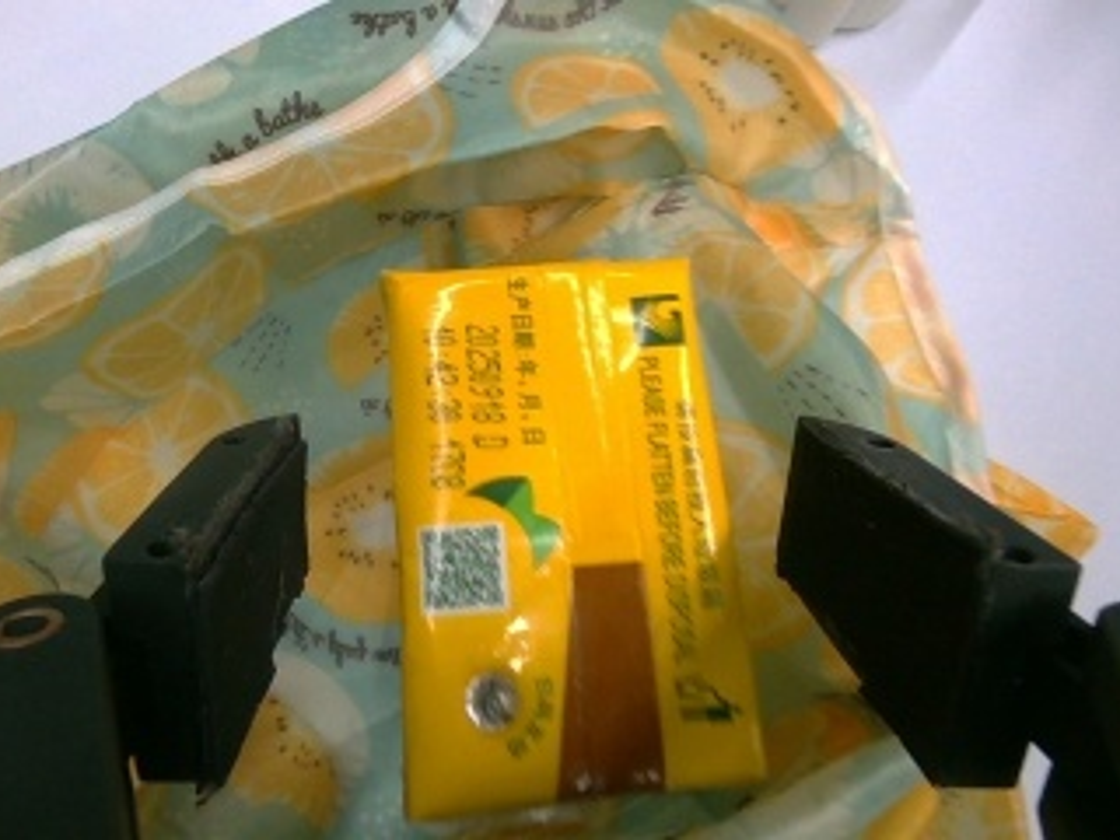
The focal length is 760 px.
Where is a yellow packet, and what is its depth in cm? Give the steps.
Position in the image: (579, 694)
Edge pixels: (550, 267), (585, 794)
Apparent size = √((585 − 550)² + (794 − 267)²) = 528 px
Real size ≈ 6.1 cm
Distance from the camera = focal length × real size / apparent size = 760 × 6.1 / 528 = 8.8 cm
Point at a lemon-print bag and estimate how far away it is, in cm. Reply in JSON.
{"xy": [117, 306], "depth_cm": 13.9}
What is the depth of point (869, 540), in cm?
8.3
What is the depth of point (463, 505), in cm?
8.7
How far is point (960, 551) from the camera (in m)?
0.070
